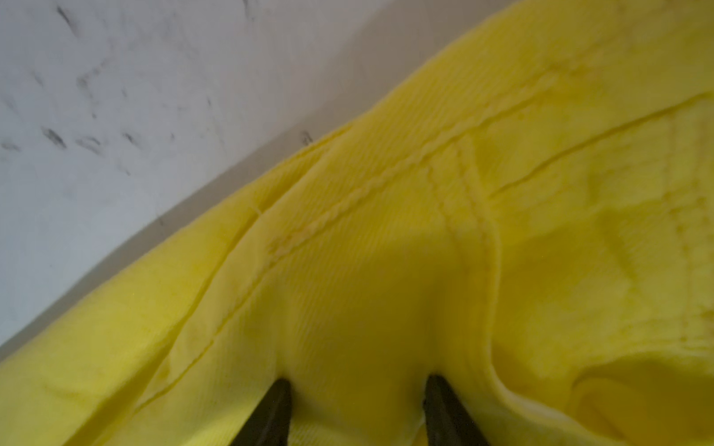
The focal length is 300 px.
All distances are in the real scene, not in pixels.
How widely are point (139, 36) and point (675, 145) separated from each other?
0.151 metres

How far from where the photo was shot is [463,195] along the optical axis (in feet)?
0.265

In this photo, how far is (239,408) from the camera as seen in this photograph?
0.303 ft

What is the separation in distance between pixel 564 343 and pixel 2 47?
0.648ft

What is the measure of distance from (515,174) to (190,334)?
0.341 feet

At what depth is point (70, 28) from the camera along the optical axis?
0.097m

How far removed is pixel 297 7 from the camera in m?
0.089

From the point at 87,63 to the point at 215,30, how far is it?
45 millimetres

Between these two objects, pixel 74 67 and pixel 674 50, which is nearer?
pixel 674 50

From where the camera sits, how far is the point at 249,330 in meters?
0.088

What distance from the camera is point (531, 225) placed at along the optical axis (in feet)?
0.270

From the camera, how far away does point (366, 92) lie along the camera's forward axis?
0.090 m

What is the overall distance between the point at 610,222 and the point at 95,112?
0.516 feet

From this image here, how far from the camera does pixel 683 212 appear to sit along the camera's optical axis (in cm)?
7.3

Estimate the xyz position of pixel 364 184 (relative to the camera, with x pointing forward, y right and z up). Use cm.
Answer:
(8.2, 0.2, 1.0)

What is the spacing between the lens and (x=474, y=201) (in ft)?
0.265

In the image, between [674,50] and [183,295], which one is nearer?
[674,50]

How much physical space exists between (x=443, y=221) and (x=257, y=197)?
0.054 metres

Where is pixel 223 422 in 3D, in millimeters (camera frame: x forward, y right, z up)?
(94, -42, -59)

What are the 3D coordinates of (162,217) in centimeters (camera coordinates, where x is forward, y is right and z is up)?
(10.0, -6.5, 0.2)

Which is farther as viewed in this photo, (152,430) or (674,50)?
(152,430)
